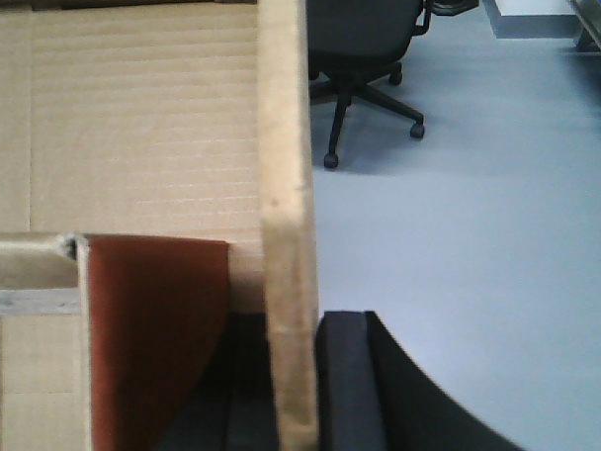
**Question:** Compute the depth of the spot at 188,425 in camera coordinates. Report lengths in centimeters.
**Answer:** Roughly 7.5cm

**Question:** What's the camera depth reading for the spot at 80,278? Report lengths in centimeters.
**Answer:** Roughly 10.5cm

**Question:** Which of the spot at 253,326 and the spot at 324,418 is the camera farther from?
**Answer:** The spot at 253,326

**Question:** What's the camera depth reading for the spot at 172,54? Report lengths in centimeters.
**Answer:** Roughly 28.6cm

**Question:** Please determine how far apart the spot at 253,326 and the spot at 172,54 are. Report lengths in centimeters.
**Answer:** Roughly 23.1cm

